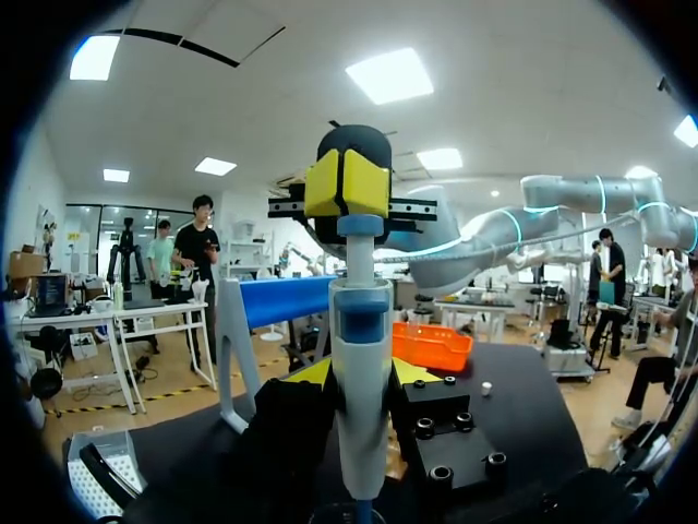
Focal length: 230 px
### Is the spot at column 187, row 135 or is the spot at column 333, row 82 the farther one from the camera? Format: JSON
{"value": "spot at column 187, row 135"}

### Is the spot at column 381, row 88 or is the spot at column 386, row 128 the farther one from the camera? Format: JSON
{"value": "spot at column 386, row 128"}

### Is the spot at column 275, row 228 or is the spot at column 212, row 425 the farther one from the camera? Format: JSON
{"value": "spot at column 275, row 228"}

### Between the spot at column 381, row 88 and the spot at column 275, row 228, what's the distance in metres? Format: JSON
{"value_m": 4.33}

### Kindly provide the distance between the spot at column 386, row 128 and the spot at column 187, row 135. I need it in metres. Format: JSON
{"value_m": 2.53}

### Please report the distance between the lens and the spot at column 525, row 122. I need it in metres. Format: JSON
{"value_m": 1.64}

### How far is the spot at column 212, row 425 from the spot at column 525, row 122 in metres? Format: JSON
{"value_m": 3.14}

